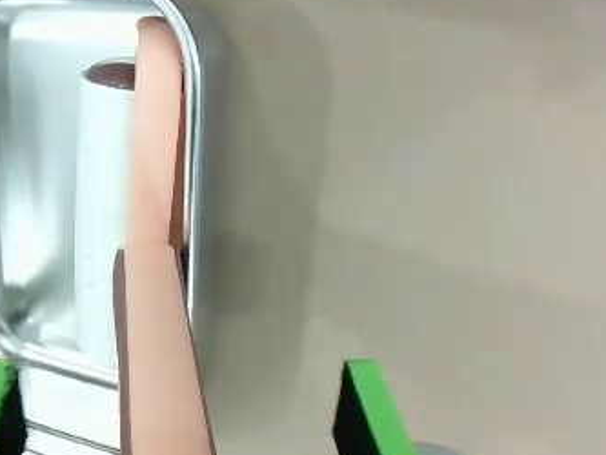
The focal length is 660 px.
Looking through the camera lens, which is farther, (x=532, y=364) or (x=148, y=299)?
(x=532, y=364)

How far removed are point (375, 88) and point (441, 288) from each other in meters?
0.075

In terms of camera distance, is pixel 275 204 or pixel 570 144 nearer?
pixel 570 144

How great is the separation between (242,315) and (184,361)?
0.394 ft

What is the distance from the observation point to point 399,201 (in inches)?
9.00

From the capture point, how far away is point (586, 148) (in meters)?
0.209

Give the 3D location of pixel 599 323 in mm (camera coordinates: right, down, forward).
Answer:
(112, 35, 229)

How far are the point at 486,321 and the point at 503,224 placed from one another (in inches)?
1.49

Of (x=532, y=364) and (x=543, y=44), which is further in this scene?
(x=532, y=364)

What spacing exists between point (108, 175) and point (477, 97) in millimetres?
121

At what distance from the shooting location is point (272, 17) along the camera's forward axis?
213 millimetres

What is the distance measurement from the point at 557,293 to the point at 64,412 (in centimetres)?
20.2

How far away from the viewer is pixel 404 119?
0.714ft

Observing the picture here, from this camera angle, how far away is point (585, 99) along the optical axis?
203 mm

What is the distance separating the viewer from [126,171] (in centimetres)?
19.2

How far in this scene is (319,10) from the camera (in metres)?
0.210

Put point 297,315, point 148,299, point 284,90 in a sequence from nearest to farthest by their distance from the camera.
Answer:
point 148,299 < point 284,90 < point 297,315

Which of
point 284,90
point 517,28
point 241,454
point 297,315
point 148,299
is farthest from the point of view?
point 241,454

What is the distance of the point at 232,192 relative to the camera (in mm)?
239

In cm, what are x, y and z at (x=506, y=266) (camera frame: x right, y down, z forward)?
(7.3, 1.4, 22.9)

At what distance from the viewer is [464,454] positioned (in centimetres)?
26.1

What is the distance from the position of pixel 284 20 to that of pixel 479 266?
0.109 m

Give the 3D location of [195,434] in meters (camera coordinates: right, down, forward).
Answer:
(-0.019, 0.039, 0.118)
